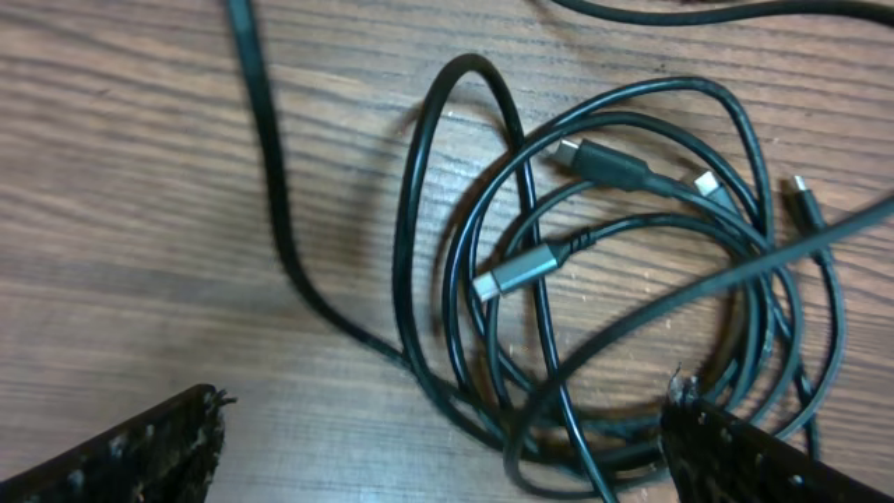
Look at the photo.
Q1. Looking at the image, does the silver connector @ (566, 151) sit to the right of the end effector? Write 1 for yes and 0 for no.
A1. 1

Q2. Looking at the image, does the small connector @ (528, 266) sit to the right of the end effector? Write 1 for yes and 0 for no.
A2. 1

Q3. Along the gripper's pointing direction, would the silver connector @ (566, 151) lie beyond a 20 centimetres advance? Write 1 for yes and 0 for no.
A3. 0

Q4. Estimate the distance from the camera to the small connector @ (528, 266). Roughly is fine. Don't use digits.
A4. Fifteen centimetres.

